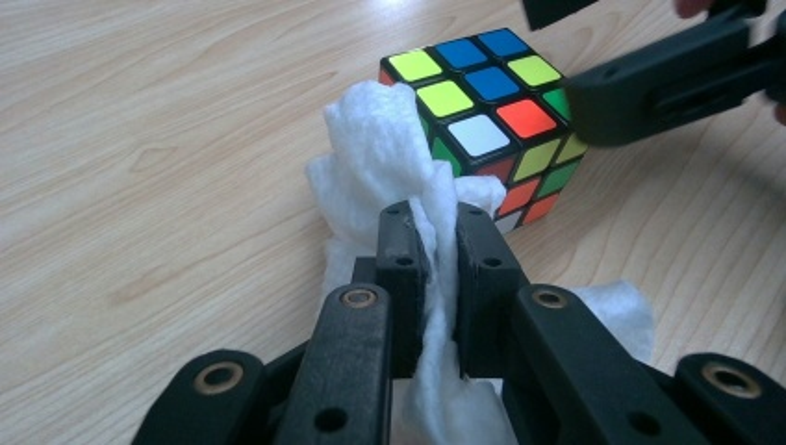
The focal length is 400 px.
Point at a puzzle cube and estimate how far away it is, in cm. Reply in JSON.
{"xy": [492, 106], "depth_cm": 11.2}
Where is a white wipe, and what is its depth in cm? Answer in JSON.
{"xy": [377, 171], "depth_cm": 10.2}
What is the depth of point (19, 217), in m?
0.158
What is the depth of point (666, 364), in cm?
13.9
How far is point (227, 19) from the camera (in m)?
0.246
